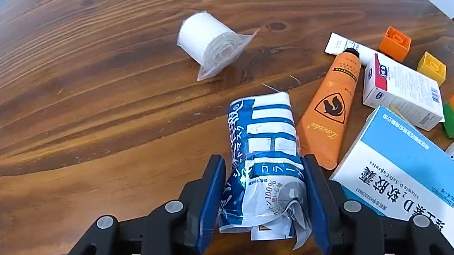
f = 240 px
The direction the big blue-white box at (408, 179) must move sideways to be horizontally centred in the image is left.
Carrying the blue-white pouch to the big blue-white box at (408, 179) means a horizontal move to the right in the frame.
